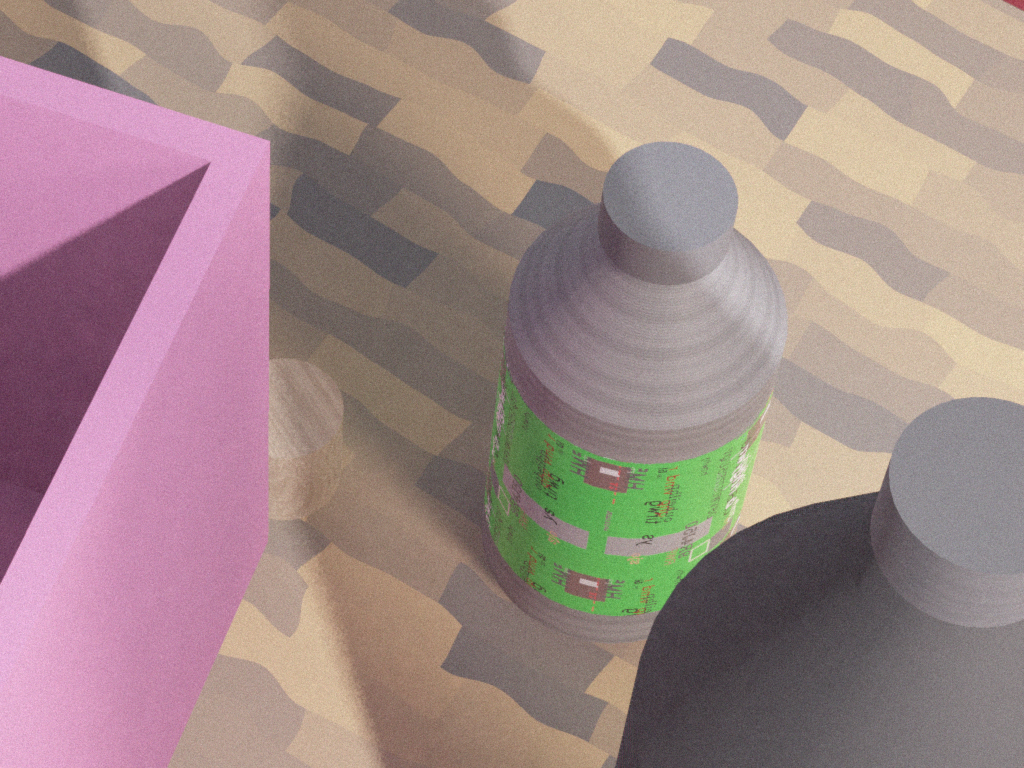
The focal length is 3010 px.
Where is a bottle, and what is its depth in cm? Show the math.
Location: (629, 396)
Opposite edges: (501, 359), (763, 424)
Size in the image = √((763 − 501)² + (424 − 359)²) = 270 px
True size ≈ 6.4 cm
Distance = focal length × true size / size in the image = 3010 × 6.4 / 270 = 71.3 cm
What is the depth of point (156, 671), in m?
0.694
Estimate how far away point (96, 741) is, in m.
0.655
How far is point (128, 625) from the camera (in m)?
0.650
